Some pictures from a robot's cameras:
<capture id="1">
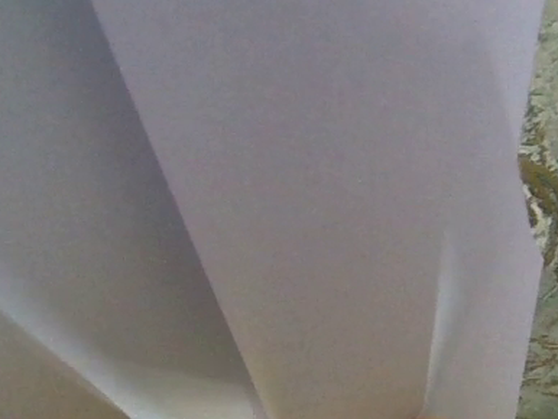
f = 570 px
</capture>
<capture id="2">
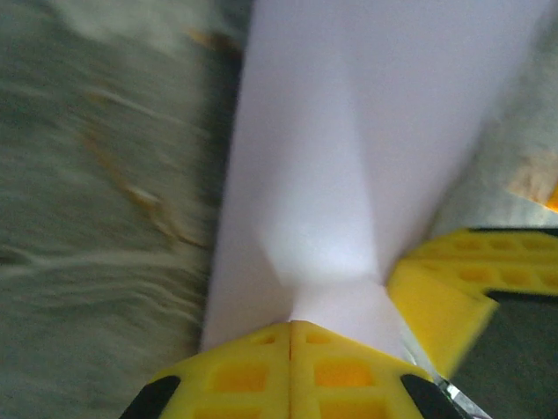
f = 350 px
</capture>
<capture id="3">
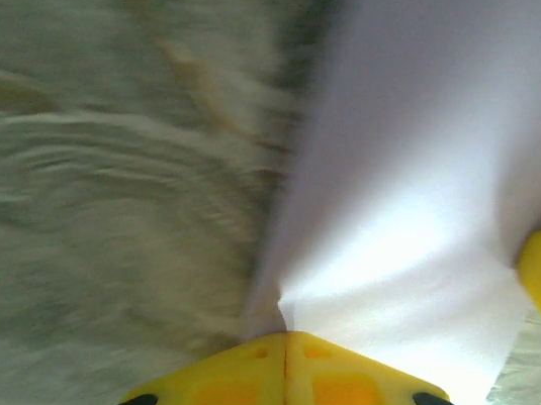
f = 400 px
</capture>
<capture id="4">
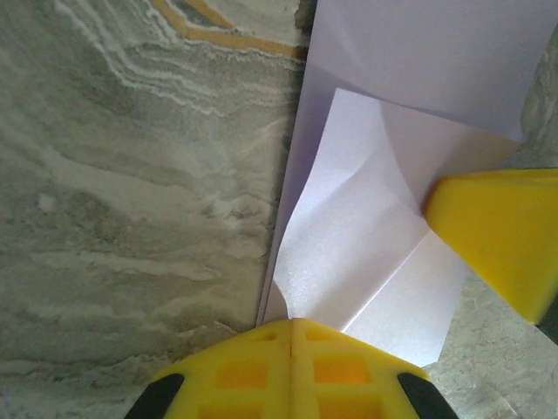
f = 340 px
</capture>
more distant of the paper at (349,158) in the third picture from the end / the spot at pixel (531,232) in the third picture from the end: the spot at pixel (531,232) in the third picture from the end
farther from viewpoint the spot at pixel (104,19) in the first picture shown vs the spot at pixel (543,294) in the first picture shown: the spot at pixel (543,294) in the first picture shown
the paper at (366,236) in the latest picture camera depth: 9 cm
